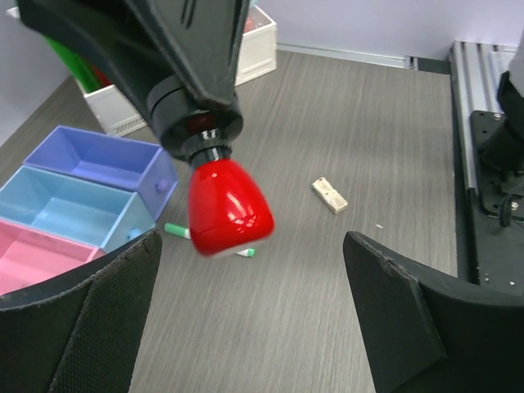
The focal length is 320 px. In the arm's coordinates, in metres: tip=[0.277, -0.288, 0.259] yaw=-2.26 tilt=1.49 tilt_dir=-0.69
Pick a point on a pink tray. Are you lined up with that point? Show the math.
Pink tray: pixel (33, 255)
Spot straight below the gripper: (255, 237)
Offset right in the picture ≈ -0.303 m
Offset up in the picture ≈ 0.105 m, ignoring height (the point only appears below the landing spot because of the viewpoint)
Picture right, in the arm's axes = (cos(yaw), sin(yaw)) = (cos(-2.26), sin(-2.26)) = (-0.636, -0.772)
Picture up, in the arm's axes = (-sin(yaw), cos(yaw)) = (0.772, -0.636)
Move = offset right × picture right + offset up × picture up = -0.303 × (-0.636, -0.772) + 0.105 × (0.772, -0.636) = (0.274, 0.167) m
Goal = tip + move = (0.277, -0.288) + (0.274, 0.167) = (0.551, -0.121) m
Length of the move = √(0.274² + 0.167²) = 0.321 m
Lined up (within 0.02 m)? 0.321 ≥ 0.02, so no
